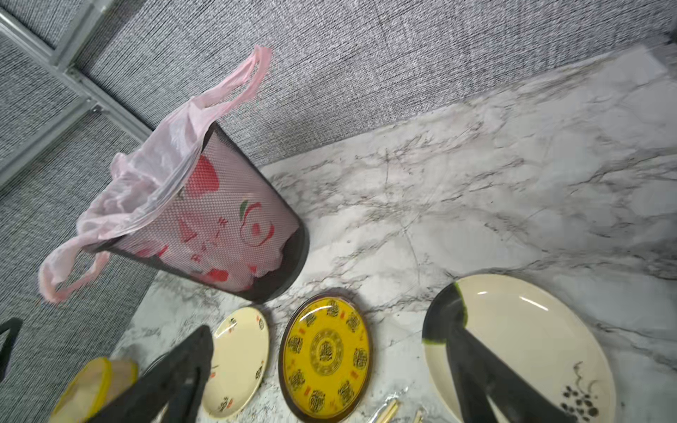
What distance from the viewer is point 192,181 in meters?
0.28

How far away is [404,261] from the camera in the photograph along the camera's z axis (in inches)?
14.39

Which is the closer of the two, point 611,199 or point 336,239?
point 611,199

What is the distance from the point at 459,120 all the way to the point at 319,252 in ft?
1.18

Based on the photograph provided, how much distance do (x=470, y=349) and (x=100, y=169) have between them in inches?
38.18

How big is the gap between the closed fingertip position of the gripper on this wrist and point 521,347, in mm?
264

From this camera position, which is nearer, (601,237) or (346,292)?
(601,237)

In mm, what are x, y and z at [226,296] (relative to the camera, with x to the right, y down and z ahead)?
(-227, 187, 521)

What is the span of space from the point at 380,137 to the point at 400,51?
0.17 m

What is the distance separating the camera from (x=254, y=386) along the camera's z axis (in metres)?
0.37

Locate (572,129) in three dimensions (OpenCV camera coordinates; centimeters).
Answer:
(35.4, -10.3, 34.5)

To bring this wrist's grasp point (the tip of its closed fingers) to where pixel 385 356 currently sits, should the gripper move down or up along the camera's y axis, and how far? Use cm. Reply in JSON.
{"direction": "down", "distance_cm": 13.3}

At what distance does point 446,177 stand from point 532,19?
0.800ft

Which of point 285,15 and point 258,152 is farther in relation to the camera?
point 258,152

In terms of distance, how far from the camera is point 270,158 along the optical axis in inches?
30.10

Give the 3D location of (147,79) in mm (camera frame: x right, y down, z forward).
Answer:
(-511, -329, 662)

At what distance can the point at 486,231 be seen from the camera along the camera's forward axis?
330mm

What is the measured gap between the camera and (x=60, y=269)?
0.878ft

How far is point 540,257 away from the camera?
28.3 centimetres

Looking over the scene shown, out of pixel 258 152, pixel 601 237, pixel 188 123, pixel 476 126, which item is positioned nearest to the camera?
pixel 601 237

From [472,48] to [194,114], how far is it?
45.9cm

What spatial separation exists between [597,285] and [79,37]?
3.431 ft

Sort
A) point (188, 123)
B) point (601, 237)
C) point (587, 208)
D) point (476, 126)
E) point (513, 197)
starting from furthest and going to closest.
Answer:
point (476, 126) → point (188, 123) → point (513, 197) → point (587, 208) → point (601, 237)

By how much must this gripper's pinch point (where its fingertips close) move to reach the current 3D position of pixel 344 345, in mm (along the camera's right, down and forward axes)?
(20, 136, 240)

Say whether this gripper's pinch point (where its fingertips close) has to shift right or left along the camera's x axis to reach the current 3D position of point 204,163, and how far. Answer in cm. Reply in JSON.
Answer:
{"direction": "left", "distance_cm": 15.3}

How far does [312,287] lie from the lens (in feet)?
1.39

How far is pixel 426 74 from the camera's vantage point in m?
0.46
